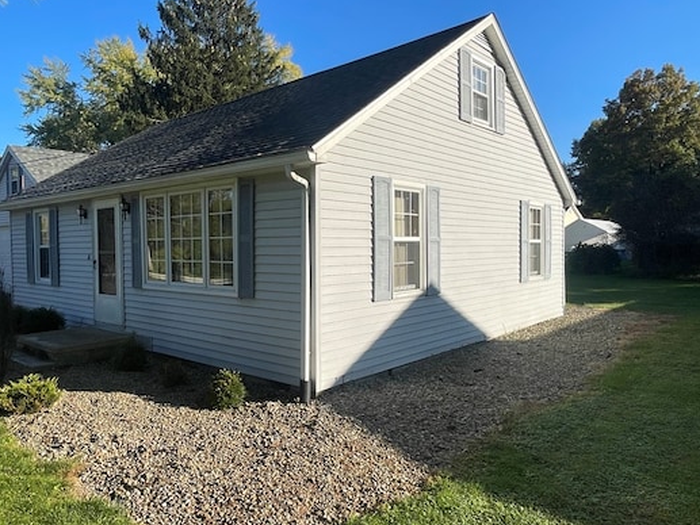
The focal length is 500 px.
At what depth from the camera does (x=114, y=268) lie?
867 cm

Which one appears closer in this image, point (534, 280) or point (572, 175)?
point (534, 280)

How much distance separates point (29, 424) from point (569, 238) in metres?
30.5

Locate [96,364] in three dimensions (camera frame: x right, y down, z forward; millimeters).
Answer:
(-3925, 1584, 7507)

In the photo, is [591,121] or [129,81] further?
[591,121]

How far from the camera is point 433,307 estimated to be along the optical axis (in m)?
7.99

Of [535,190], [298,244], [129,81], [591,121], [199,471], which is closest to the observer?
[199,471]

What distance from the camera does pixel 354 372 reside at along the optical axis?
653 centimetres

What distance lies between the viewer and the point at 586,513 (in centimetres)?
343

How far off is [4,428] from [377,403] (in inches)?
153

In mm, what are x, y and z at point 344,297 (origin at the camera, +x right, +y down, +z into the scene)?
(-76, 437, 6312)

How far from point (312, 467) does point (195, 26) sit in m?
28.3

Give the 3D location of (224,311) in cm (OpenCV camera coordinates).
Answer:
(-176, 69, 686)

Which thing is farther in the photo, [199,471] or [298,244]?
[298,244]

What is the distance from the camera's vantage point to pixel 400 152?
7.24 m

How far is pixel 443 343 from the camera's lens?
8280mm

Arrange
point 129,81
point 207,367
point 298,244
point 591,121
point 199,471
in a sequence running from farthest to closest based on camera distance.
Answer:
point 591,121, point 129,81, point 207,367, point 298,244, point 199,471

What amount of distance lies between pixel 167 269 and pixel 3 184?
15590mm

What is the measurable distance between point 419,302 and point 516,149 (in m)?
4.74

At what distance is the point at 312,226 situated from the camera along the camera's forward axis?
19.2ft

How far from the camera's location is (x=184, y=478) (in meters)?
3.81

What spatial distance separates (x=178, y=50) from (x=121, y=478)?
84.3ft

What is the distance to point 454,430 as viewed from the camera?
500cm
